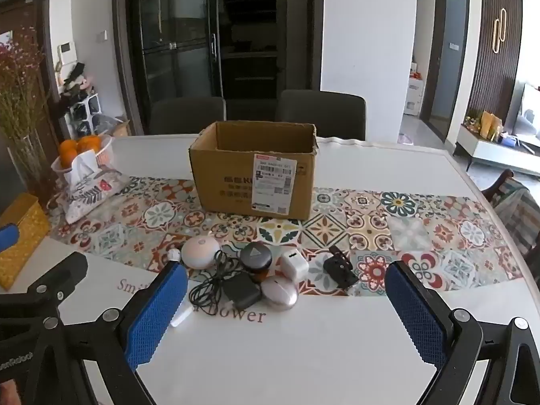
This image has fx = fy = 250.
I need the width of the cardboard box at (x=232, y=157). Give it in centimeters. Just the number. 23.0
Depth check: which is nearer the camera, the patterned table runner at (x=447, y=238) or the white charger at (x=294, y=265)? white charger
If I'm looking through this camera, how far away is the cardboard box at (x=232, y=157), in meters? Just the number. 0.421
